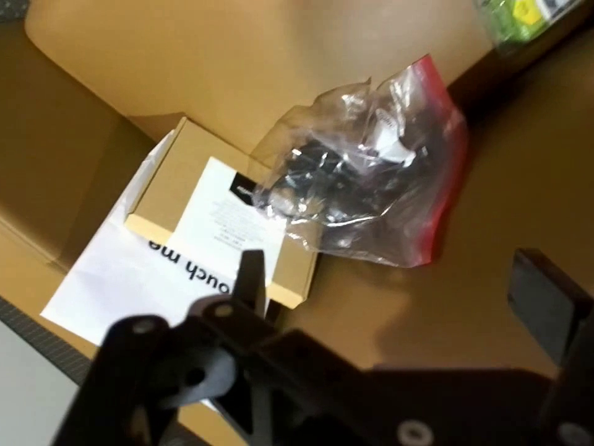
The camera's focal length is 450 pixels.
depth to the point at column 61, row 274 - 45.9cm
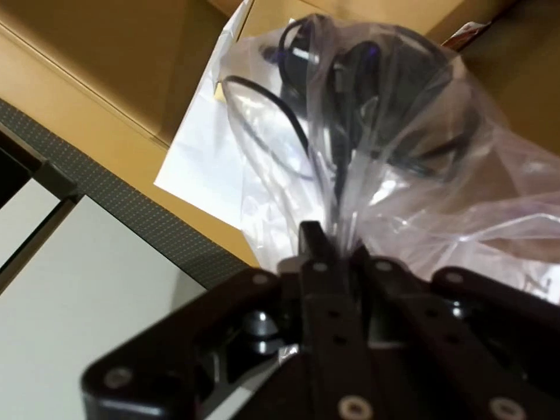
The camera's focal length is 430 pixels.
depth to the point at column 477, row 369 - 8.1cm
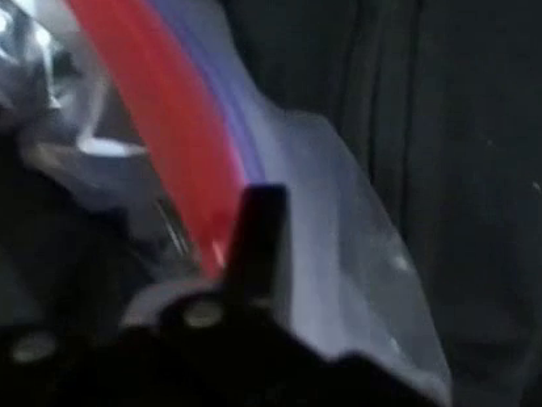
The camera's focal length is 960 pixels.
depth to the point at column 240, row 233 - 14.0cm
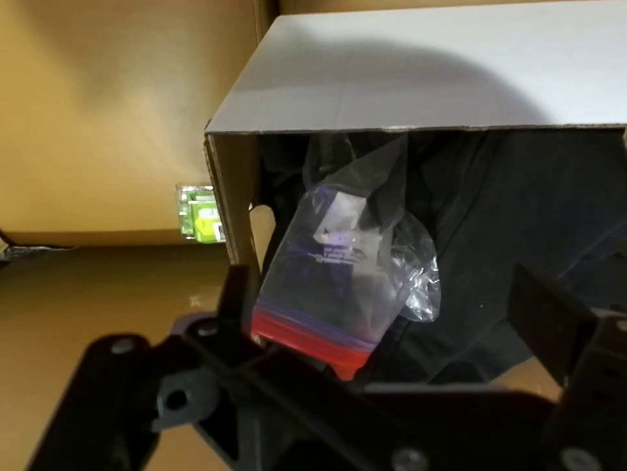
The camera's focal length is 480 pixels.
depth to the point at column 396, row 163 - 37.3cm
